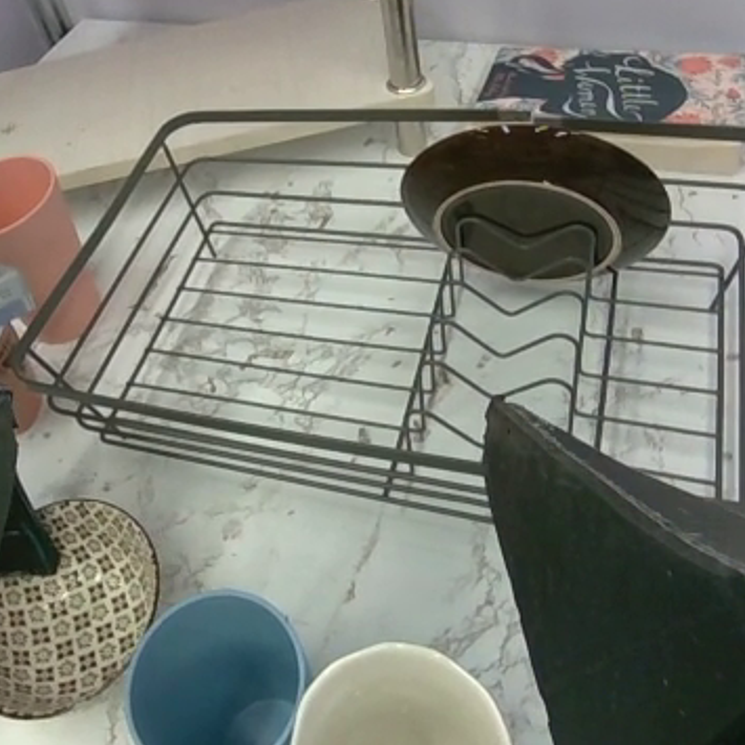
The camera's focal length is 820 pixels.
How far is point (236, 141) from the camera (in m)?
0.663
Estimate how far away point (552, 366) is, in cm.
52.6
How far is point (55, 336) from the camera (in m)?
0.629
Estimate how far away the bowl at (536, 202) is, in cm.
46.4
